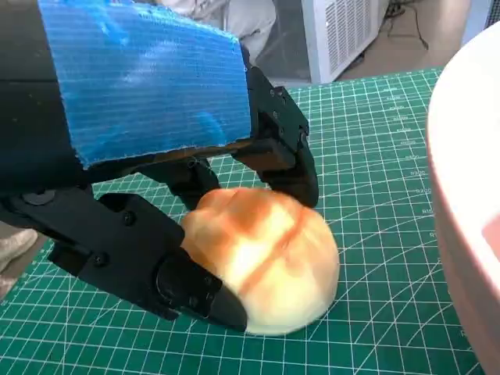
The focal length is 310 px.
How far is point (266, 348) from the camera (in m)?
0.136
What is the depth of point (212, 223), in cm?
12.8
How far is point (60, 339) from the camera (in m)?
0.165
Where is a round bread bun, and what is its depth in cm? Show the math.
Pixel: (262, 262)
Opposite edges: (235, 187), (293, 331)
Size in the image = sqrt((293 - 235)^2 + (331 - 187)^2) = 155 px
Real size ≈ 6.6 cm
Depth = focal length * real size / size in the image = 310 * 6.6 / 155 = 13.2 cm
